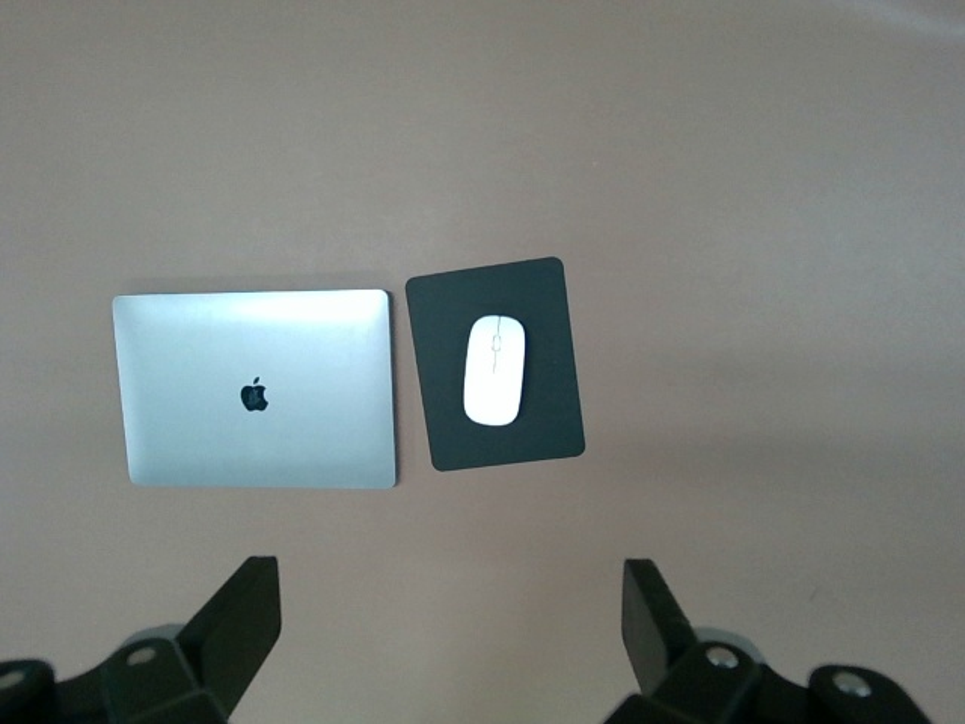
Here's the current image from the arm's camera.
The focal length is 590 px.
Which is shorter in length in real life, the silver laptop or the white mouse?
a: the white mouse
b: the silver laptop
=> a
choose one, left or right: which side of the silver laptop is the white mouse on in the picture?
a: left
b: right
=> b
